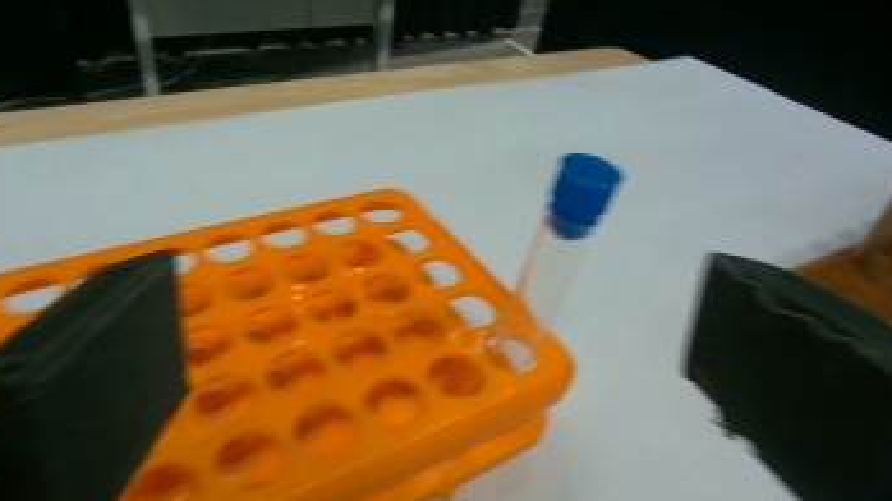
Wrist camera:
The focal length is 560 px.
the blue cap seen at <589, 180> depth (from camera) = 0.140 metres
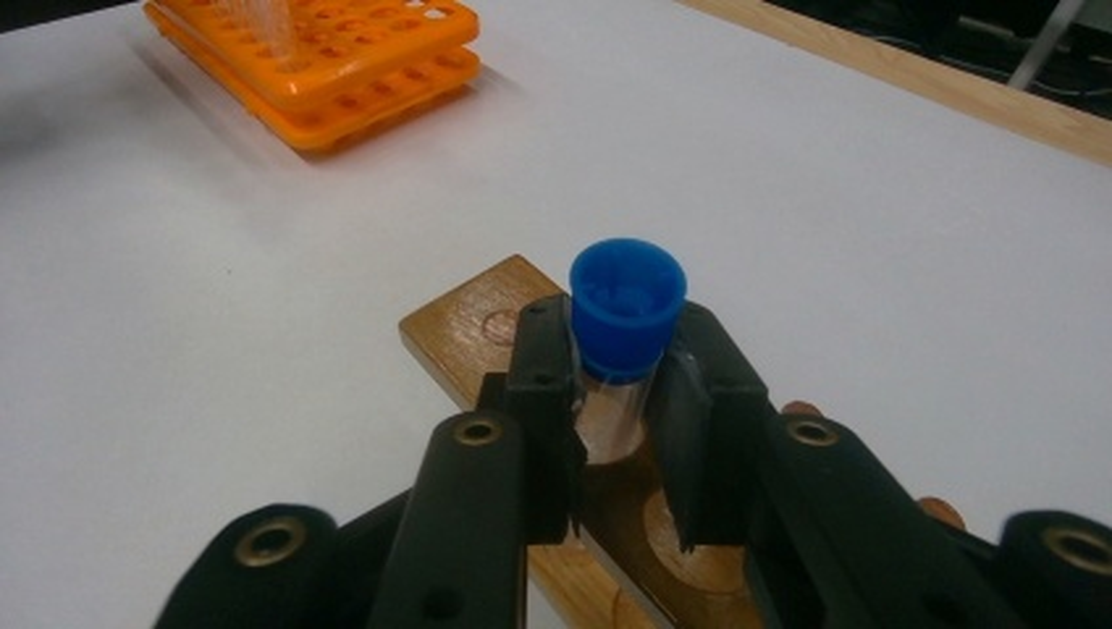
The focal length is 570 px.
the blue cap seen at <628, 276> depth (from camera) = 0.082 metres
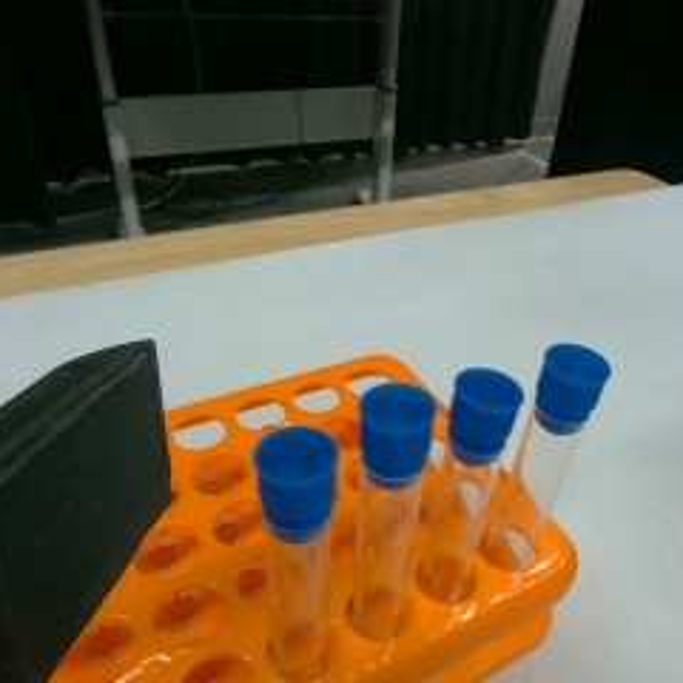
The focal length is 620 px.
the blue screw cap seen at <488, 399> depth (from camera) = 0.141 metres
